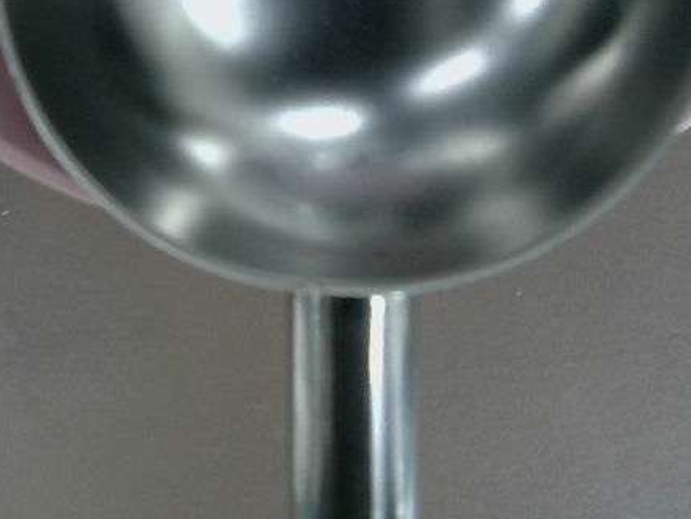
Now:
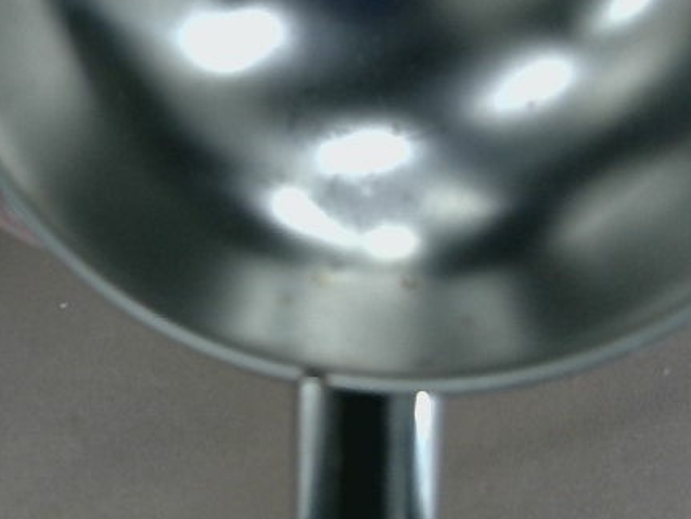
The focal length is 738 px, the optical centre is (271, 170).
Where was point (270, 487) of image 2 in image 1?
[183, 377]
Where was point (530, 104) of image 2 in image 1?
moved
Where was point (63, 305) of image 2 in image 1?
[4, 213]
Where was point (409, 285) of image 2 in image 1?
moved
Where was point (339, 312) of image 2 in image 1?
moved
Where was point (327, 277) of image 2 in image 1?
moved
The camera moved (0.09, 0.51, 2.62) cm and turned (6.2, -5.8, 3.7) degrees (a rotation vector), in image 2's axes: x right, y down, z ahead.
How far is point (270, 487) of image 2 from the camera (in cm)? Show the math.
In image 1: (183, 377)
Lens distortion: small
With the camera's turn undone = (183, 377) rotated by (-6.2, 5.8, -3.7) degrees = (273, 468)
Parallax in y = 468 - 487 = -19 px
Pixels from centre = 468 - 170 = 298 px
Depth = (focal length * move down - pixels from centre * move ahead) / parallax = (738 * 0.51 - 298 * 2.62) / (-19) = (376.38 - 780.76) / (-19) = -404.38 / (-19) = 21.3 cm
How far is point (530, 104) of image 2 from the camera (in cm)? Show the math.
In image 1: it moved, so can't triangulate
Depth ≈ 11.8 cm
